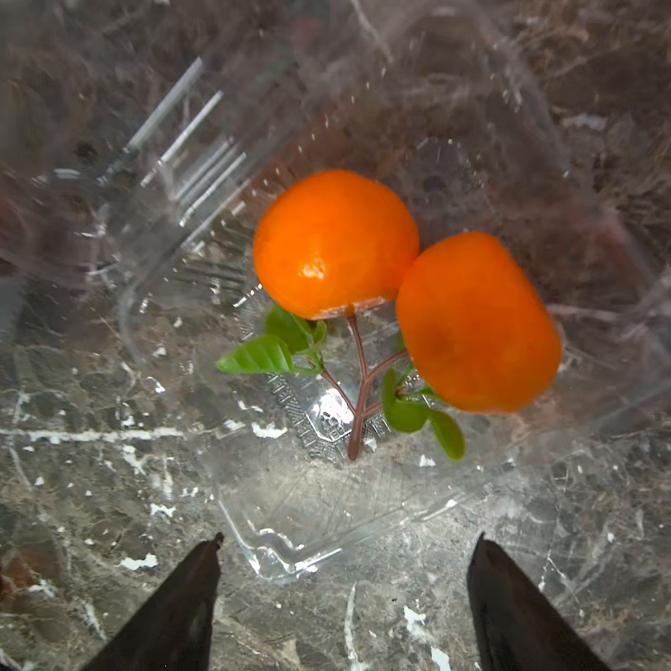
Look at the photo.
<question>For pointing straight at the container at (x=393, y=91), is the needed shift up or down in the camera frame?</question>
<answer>up</answer>
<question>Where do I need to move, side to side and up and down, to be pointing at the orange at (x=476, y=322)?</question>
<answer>4 centimeters right, 4 centimeters up</answer>
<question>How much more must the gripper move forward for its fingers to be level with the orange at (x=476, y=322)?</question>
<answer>4 centimeters</answer>
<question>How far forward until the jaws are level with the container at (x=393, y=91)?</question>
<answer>14 centimeters</answer>
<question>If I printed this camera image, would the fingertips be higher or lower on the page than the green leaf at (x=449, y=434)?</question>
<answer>lower</answer>
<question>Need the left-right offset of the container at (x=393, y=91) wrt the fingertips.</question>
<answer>2 centimeters right</answer>
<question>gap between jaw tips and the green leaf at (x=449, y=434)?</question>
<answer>6 centimeters</answer>
